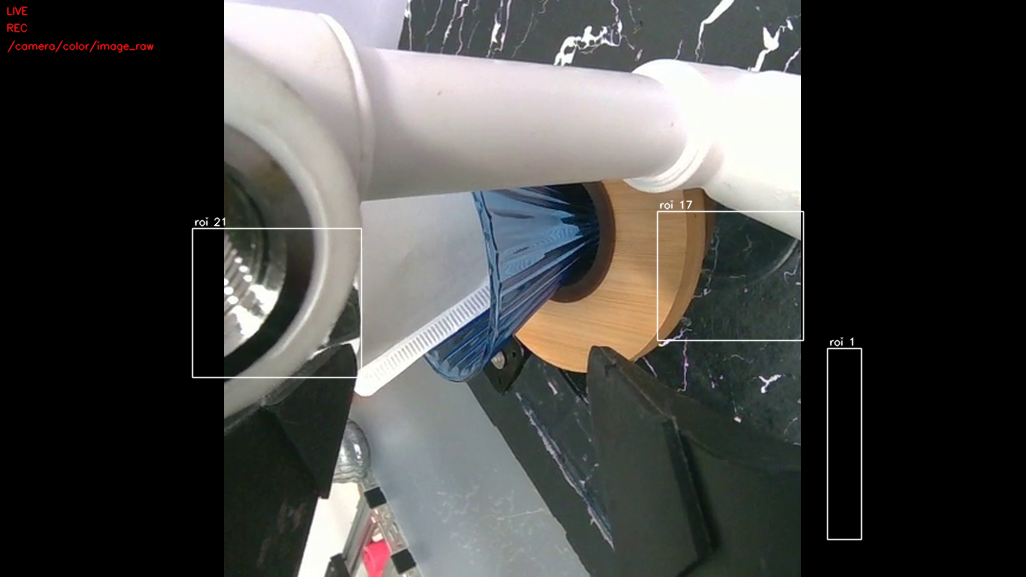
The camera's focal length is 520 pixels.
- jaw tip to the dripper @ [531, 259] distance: 41 mm
